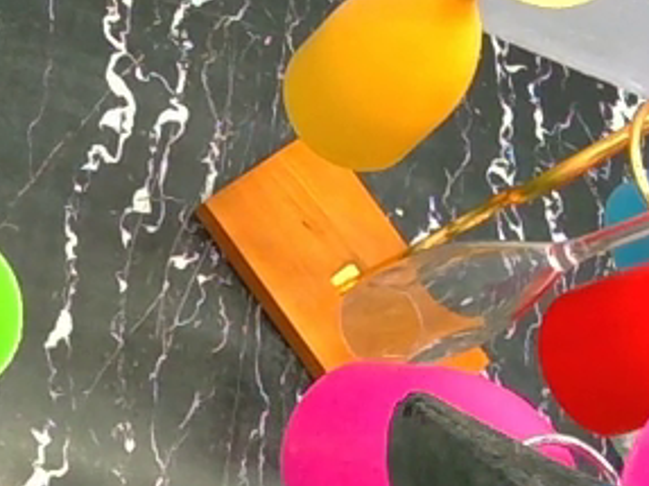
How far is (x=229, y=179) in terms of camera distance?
2.303ft

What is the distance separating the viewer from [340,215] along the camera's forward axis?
2.352 ft

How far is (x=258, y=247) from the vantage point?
67.2 cm

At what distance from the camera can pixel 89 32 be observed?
68.0cm

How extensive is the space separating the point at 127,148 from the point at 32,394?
18.8 cm

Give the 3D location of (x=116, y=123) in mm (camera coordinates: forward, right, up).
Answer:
(668, -144, 83)

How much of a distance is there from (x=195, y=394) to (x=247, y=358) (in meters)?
0.05

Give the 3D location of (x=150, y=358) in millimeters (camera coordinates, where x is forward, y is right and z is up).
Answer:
(623, -113, -74)

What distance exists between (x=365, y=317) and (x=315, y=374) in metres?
0.15

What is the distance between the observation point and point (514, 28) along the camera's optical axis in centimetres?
89.5

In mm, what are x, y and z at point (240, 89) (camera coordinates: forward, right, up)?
(733, -64, 113)

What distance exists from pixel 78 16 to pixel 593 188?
1.519 ft

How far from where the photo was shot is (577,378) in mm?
529

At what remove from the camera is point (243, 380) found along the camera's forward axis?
2.145ft

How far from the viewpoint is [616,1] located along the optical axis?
0.87 m

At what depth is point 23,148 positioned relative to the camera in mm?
624
